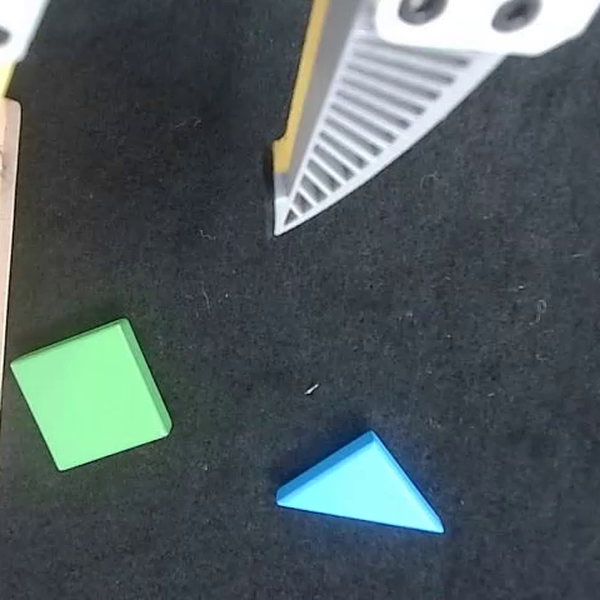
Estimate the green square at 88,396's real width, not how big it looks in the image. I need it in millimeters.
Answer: Roughly 36 millimeters
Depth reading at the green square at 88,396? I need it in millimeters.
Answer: Roughly 161 millimeters
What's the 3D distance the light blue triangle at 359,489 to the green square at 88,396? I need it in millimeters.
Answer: Roughly 81 millimeters
